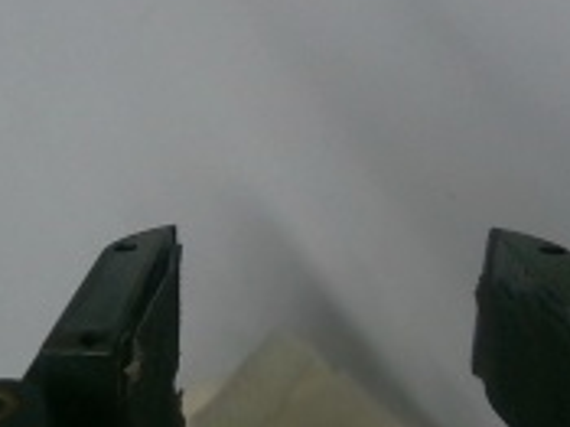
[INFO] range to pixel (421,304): 13.2 cm.
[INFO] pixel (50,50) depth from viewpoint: 16.1 cm.
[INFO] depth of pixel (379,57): 15.4 cm.
